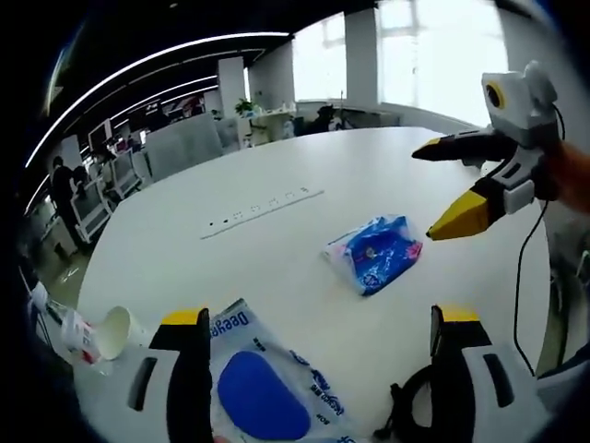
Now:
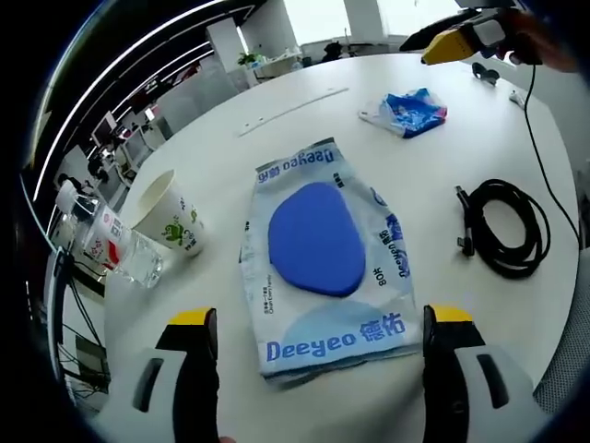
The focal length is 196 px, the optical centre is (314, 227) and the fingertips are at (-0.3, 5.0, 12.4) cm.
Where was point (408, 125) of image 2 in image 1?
[371, 279]
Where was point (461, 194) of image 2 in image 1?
[393, 393]
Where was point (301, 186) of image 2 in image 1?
[231, 357]
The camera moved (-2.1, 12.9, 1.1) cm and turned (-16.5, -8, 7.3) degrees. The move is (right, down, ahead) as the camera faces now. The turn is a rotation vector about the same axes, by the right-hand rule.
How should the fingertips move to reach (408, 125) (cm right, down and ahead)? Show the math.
In image 1: (371, 279)
Lens distortion: too large to triangulate
Depth by eye ≈ 22.6 cm
Right of the camera ≈ 13.4 cm
Down from the camera ≈ -14.4 cm
Offset = (right, down, depth) − fingertips = (13.4, -14.4, 22.6) − (-0.3, 5.0, 12.4) = (13.7, -19.4, 10.2) cm
Would closing now pinch that exact spot? no
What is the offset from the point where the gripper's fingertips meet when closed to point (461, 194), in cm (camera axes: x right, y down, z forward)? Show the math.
In image 1: (393, 393)
Lens distortion: too large to triangulate
Depth by eye ≈ 13.2 cm
Right of the camera ≈ 12.7 cm
Down from the camera ≈ -2.9 cm
Offset = (right, down, depth) − fingertips = (12.7, -2.9, 13.2) − (-0.3, 5.0, 12.4) = (13.0, -7.9, 0.8) cm
Would closing now pinch that exact spot? no
